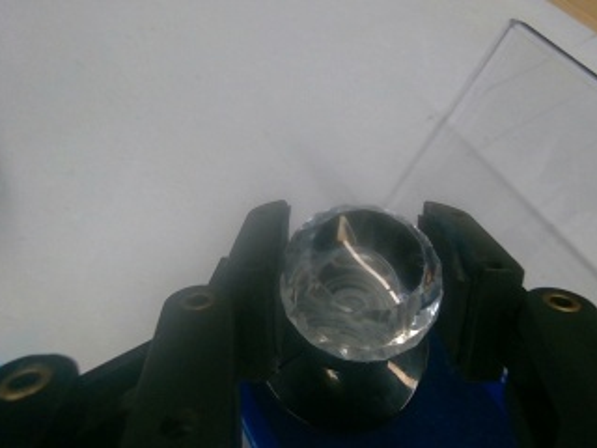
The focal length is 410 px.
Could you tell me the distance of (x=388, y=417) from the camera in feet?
0.322

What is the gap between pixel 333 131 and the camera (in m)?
0.211

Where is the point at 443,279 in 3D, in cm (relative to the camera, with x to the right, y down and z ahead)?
(3.1, 1.2, 8.6)

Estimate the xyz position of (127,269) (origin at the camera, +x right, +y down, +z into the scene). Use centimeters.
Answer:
(-7.0, 1.9, 17.0)

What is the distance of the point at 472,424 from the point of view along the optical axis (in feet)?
0.417

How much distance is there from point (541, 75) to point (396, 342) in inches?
9.18

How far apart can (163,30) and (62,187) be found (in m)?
0.120

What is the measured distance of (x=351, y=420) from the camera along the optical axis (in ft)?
0.313

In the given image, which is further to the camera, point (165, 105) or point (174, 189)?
point (165, 105)

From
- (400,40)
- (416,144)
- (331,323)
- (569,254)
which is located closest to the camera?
(331,323)

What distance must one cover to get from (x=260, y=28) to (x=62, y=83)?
4.59 inches

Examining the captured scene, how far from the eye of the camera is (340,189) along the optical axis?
7.56 inches

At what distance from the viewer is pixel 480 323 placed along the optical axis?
7.5cm

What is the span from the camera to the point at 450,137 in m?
0.210

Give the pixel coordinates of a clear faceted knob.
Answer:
(360, 284)

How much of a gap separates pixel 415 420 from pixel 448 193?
107mm

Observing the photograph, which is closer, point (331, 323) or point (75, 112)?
point (331, 323)

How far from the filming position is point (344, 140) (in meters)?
0.208
